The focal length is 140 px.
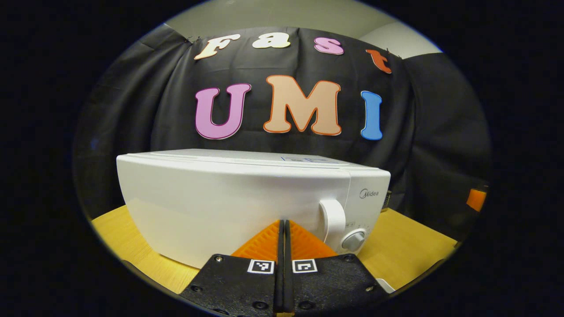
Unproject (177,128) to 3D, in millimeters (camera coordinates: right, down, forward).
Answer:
(-548, -192, 575)

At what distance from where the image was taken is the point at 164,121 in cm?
56.3

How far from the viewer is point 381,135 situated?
1.920 ft

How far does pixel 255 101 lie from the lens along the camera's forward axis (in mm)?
541

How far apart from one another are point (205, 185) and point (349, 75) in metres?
0.80

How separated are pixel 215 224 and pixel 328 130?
1.846 feet

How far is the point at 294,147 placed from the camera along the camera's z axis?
571 millimetres

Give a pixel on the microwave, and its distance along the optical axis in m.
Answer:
(229, 207), 0.131 m

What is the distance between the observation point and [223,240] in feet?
0.44

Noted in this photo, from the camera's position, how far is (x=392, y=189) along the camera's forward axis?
669mm

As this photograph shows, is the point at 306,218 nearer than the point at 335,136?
Yes

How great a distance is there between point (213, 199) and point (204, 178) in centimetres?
2.7

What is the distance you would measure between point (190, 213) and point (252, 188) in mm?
89

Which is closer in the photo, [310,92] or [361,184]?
[361,184]

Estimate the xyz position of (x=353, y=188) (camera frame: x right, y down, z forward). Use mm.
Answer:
(80, 35, 140)

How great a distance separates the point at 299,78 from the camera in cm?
53.5

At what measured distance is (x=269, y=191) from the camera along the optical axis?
132 mm
